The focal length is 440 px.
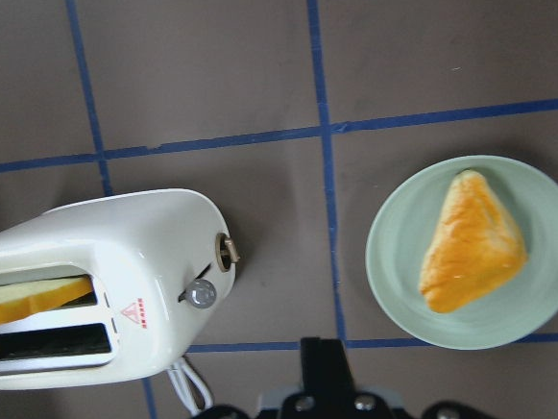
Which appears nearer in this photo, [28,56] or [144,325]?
[144,325]

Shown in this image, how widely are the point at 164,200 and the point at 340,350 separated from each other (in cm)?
32.1

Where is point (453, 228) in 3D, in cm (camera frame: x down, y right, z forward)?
(1.7, 16.1, 40.6)

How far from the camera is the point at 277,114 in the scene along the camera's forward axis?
0.444 metres

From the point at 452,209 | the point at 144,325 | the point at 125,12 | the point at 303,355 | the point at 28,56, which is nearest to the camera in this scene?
the point at 303,355

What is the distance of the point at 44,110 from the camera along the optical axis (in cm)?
48.5

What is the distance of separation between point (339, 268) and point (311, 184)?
9.7 centimetres

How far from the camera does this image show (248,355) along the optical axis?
523 mm

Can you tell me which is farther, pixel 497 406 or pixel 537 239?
pixel 497 406

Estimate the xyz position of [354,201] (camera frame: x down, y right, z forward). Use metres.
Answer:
(-0.008, 0.078, 0.454)

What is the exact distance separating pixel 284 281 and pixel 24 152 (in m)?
0.324

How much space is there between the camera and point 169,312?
13.38 inches

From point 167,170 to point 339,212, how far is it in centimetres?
18.9

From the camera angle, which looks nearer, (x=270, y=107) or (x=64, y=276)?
(x=64, y=276)

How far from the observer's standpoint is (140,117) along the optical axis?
1.539 feet

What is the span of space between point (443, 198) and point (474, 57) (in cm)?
13.4

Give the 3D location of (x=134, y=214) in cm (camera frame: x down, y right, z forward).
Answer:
(0.4, -12.4, 38.5)

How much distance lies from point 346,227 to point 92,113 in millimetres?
295

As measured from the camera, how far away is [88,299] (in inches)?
14.04

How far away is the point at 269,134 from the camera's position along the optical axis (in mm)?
450

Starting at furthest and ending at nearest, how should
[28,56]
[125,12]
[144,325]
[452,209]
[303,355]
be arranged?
[28,56] → [125,12] → [452,209] → [144,325] → [303,355]

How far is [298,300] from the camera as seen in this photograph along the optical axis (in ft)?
1.620

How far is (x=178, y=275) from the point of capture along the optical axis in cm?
35.3
